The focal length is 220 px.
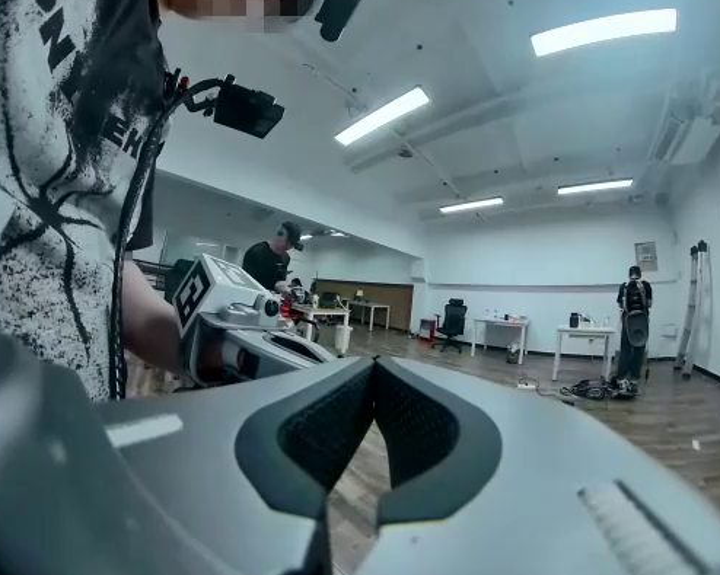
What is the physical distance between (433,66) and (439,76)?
166 mm

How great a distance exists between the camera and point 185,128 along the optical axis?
6.688 ft

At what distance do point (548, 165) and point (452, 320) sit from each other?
3.90m

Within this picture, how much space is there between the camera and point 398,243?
539.1 cm

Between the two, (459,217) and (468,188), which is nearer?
(468,188)

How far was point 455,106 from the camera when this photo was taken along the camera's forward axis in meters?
2.25

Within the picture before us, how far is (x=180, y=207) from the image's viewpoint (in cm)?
451.3

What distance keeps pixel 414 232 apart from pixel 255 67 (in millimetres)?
5129

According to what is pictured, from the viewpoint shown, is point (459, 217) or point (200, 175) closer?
point (200, 175)

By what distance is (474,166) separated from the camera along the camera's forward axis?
340.1cm

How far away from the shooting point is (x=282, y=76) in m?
2.07

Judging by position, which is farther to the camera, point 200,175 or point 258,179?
point 258,179

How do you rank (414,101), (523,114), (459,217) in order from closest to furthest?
1. (414,101)
2. (523,114)
3. (459,217)

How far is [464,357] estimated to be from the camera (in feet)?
13.51

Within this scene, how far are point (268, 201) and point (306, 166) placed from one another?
976 mm

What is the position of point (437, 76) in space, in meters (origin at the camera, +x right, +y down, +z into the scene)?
(0.941, -2.574, 1.845)

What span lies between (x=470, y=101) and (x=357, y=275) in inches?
218.23

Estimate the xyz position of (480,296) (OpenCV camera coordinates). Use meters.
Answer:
(3.002, 0.289, 5.084)

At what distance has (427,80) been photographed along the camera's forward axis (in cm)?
194.9

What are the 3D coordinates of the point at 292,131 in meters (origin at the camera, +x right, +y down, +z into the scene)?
(-1.201, -2.588, 3.074)

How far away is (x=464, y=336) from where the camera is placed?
208.67 inches

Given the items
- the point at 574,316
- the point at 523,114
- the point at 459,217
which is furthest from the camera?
the point at 459,217

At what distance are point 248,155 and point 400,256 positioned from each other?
5.08 m
